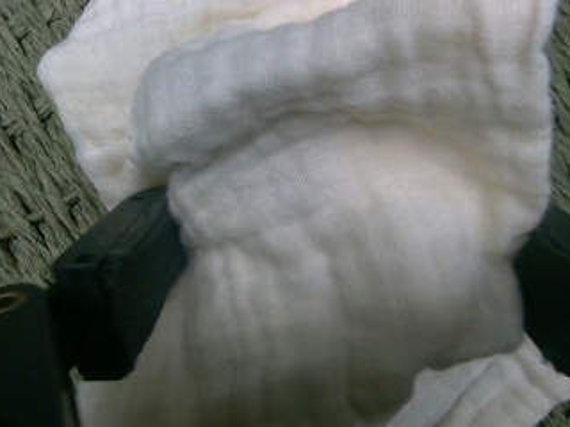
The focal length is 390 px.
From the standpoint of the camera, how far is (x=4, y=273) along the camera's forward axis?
0.111 meters

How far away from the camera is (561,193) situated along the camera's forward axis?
106mm

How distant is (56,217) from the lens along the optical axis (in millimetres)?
111

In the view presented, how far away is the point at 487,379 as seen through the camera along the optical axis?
0.097 metres

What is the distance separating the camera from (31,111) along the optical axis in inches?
4.34

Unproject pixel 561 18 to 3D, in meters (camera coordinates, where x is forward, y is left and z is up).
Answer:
(0.105, -0.078, 0.055)

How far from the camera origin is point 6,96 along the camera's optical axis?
0.112 metres

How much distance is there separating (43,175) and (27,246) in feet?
0.067

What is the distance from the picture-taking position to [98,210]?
0.111 m

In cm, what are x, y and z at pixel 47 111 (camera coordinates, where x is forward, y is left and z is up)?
(11.0, 6.7, 2.9)

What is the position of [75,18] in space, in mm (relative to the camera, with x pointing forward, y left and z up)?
(105, 56, 52)

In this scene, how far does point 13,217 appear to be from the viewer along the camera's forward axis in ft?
0.364

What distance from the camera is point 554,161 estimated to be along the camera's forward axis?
106 mm
